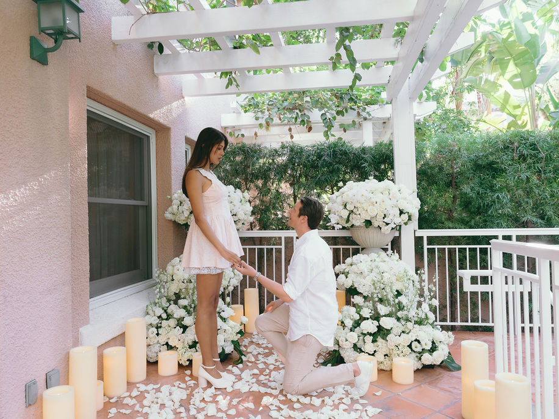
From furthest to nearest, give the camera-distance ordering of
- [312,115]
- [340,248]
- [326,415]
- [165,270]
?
[312,115] → [340,248] → [165,270] → [326,415]

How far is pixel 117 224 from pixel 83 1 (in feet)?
5.05

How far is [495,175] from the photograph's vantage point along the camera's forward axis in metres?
4.02

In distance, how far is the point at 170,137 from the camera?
12.4 feet

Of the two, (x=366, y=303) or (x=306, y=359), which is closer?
(x=306, y=359)

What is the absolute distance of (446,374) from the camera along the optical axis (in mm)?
2790

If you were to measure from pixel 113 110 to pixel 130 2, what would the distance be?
762 millimetres

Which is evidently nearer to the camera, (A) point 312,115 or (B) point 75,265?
(B) point 75,265

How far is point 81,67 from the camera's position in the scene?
2.45m

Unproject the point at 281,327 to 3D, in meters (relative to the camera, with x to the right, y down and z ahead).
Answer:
(0.01, 0.73, 2.52)

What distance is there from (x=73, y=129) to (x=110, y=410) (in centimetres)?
159

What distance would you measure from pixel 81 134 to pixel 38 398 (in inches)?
56.9

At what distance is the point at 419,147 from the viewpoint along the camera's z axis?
14.0ft

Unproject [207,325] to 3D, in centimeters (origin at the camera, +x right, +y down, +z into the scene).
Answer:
(-44, 71, 251)

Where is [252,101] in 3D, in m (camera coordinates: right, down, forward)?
(-0.34, -1.36, 5.13)

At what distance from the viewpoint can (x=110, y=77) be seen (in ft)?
9.12

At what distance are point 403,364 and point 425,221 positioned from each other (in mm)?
1947

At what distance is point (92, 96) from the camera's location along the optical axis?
2.73 metres

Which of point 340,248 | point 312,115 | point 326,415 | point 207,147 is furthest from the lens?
point 312,115

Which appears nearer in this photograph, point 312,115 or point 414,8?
point 414,8

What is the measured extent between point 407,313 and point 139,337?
1.82 metres

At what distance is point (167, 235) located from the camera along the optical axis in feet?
12.1

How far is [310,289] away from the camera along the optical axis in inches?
89.5
